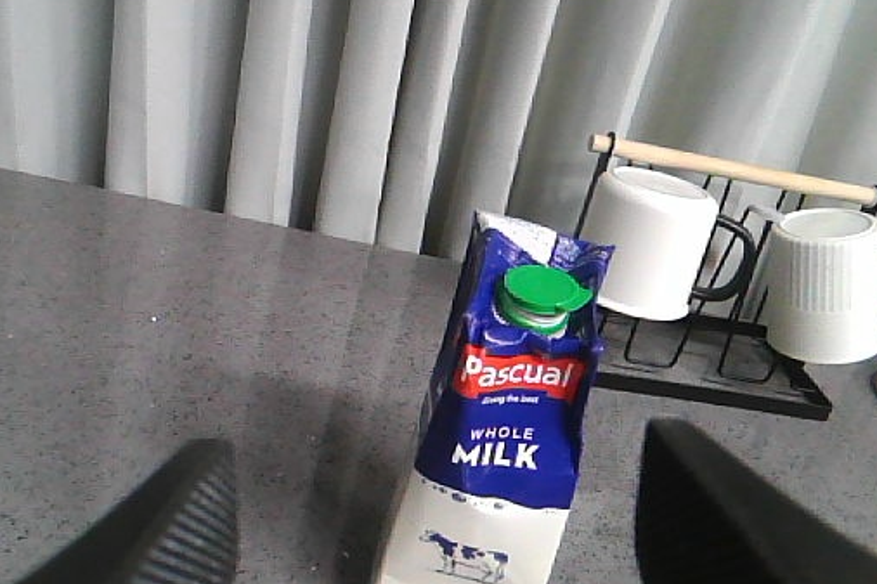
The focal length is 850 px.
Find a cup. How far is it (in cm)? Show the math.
Pixel: (825, 266)
Endpoints: (842, 362), (847, 209)
Size in the image = √((847 - 842)² + (362 - 209)²) = 153 px
True size ≈ 11.4 cm
Distance from the camera = focal length × true size / size in the image = 850 × 11.4 / 153 = 63.3 cm
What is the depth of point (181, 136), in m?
0.761
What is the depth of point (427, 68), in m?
0.725
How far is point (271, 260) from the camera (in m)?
0.716
